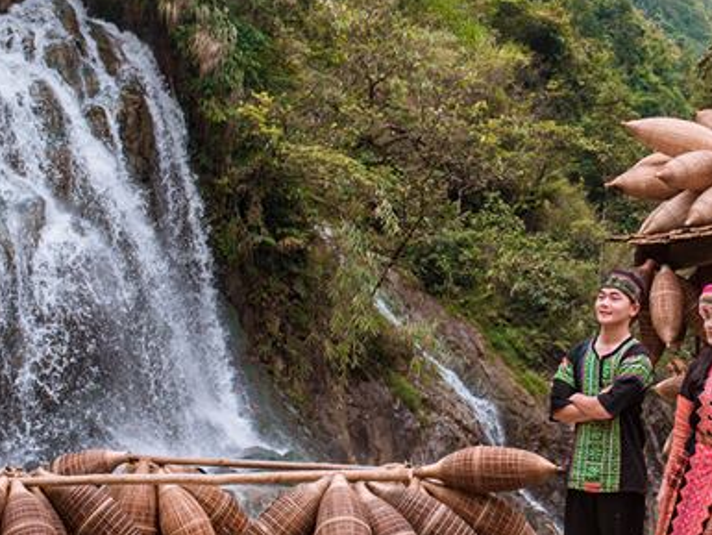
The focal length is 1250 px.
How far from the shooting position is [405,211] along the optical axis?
19022 mm

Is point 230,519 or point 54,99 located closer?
point 230,519

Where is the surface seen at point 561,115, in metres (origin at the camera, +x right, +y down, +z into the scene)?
(4.47, -3.31, 26.80)

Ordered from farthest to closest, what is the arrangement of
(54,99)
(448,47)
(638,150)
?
(638,150) > (448,47) > (54,99)

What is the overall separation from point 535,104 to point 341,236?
31.0 ft

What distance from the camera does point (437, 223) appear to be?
1981cm

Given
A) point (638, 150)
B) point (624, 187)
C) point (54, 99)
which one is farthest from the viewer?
point (638, 150)

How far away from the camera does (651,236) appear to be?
6.45m

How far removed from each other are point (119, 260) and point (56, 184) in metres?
1.10

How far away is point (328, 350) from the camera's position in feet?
56.9

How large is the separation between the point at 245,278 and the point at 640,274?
1102 centimetres

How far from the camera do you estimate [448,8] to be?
26.6 metres

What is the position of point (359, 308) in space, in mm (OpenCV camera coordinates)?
(74, 550, 17244)

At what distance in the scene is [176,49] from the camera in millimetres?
17433

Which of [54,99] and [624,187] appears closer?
[624,187]

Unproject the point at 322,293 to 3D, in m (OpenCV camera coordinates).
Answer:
(-0.43, 0.36, 17.73)

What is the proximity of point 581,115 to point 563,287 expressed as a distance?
766 cm

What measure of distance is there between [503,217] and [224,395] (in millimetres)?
7224

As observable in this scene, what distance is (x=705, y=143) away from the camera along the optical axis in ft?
21.1

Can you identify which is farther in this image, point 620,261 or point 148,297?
point 620,261

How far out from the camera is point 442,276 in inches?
812

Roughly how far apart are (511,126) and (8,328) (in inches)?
353

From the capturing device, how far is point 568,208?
75.6ft
